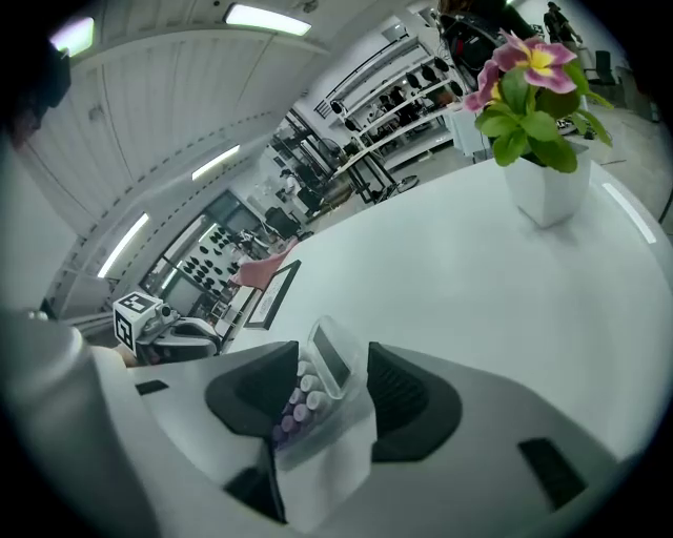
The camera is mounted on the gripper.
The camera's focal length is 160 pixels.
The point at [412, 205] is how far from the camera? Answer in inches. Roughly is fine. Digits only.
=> 10
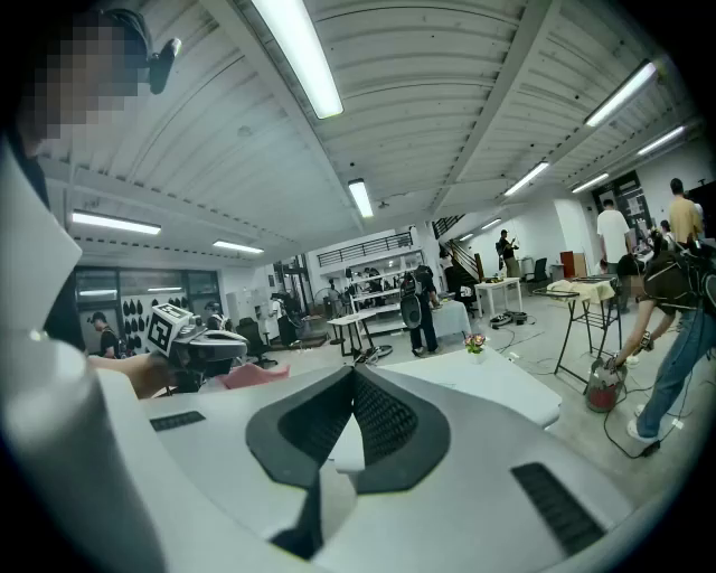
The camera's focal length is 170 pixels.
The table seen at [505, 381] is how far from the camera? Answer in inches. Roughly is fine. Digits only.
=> 20
